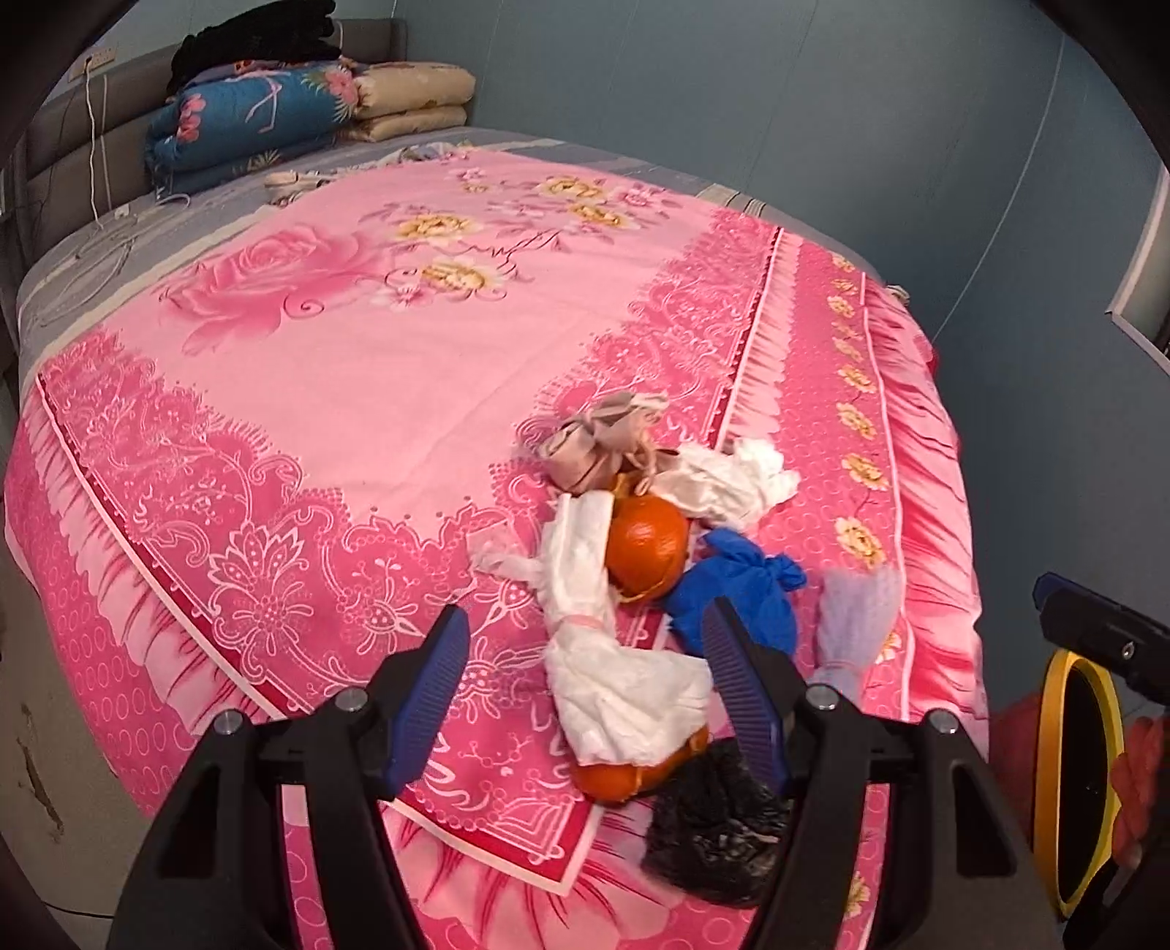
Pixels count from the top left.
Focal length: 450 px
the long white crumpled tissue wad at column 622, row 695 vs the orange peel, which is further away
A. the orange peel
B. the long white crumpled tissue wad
A.
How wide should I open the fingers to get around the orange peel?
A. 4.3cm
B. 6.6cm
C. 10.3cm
A.
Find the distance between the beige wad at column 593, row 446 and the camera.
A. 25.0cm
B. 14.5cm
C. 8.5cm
A.
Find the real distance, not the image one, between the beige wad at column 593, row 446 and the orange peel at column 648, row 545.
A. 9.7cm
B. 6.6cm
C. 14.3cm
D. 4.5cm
B.
